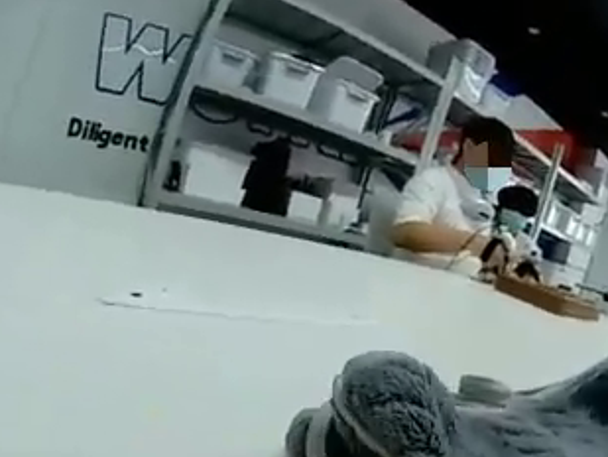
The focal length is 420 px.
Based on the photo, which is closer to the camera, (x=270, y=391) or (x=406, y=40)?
(x=270, y=391)

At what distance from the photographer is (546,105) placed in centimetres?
387.7

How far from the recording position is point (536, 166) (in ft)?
11.194

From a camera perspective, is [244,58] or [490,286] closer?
[490,286]

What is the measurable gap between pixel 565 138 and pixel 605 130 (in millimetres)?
513

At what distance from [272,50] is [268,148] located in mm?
678

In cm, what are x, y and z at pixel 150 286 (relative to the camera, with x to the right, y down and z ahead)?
(-14.0, 4.6, 35.5)

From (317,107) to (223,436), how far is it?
7.400 ft

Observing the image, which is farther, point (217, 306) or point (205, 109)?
point (205, 109)

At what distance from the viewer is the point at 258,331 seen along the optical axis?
12.37 inches

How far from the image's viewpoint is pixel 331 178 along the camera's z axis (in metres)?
2.790

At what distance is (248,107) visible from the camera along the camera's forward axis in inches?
94.23

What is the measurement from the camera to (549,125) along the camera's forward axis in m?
4.177

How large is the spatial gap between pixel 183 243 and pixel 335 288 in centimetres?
23.3

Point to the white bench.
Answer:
(14, 396)

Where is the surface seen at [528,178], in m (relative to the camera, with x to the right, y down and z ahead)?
(2.183, -0.566, 3.701)

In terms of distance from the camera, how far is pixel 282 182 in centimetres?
250.4

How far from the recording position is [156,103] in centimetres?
239.3
